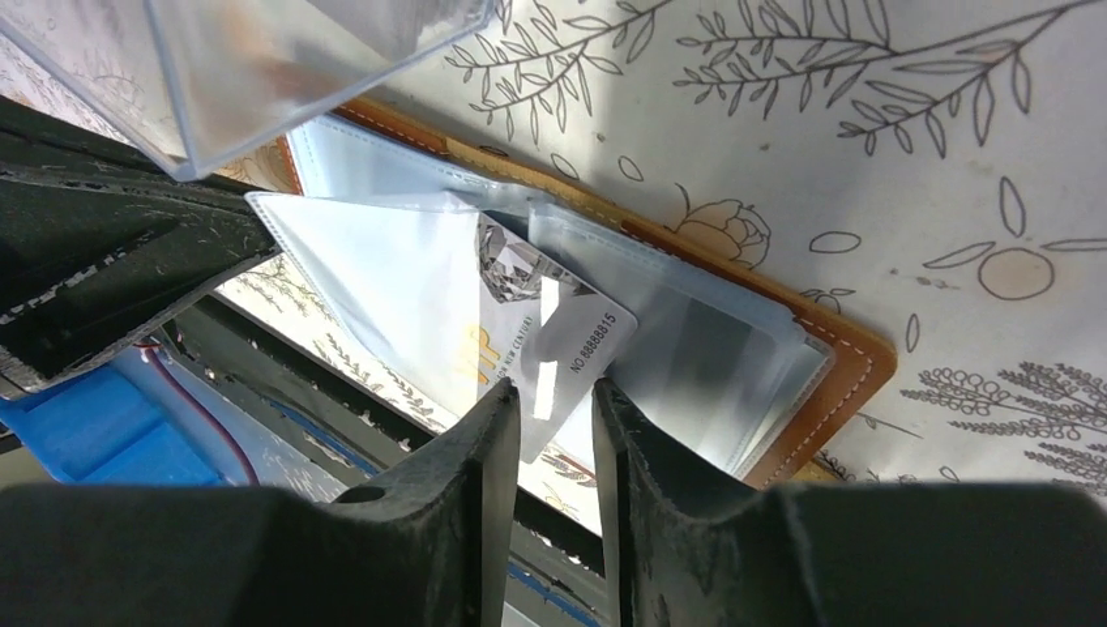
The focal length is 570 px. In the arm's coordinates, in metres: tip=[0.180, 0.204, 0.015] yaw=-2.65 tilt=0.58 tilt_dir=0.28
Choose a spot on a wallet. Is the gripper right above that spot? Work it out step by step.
Wallet: pixel (863, 353)
Spot straight below the gripper: (562, 381)
Error right in the picture ≈ 0.061 m
Error up in the picture ≈ 0.039 m
Picture right, in the arm's axes = (cos(yaw), sin(yaw)) = (cos(-2.65), sin(-2.65)) = (-0.882, -0.472)
Picture up, in the arm's axes = (-sin(yaw), cos(yaw)) = (0.472, -0.882)
Move = error right * picture right + error up * picture up = 0.061 * (-0.882, -0.472) + 0.039 * (0.472, -0.882) = (-0.035, -0.063) m
Goal = tip + move = (0.180, 0.204) + (-0.035, -0.063) = (0.145, 0.141) m
Distance to move = sqrt((-0.035)^2 + (-0.063)^2) = 0.072 m
Lined up (within 0.02 m)? 0.072 >= 0.02, so no
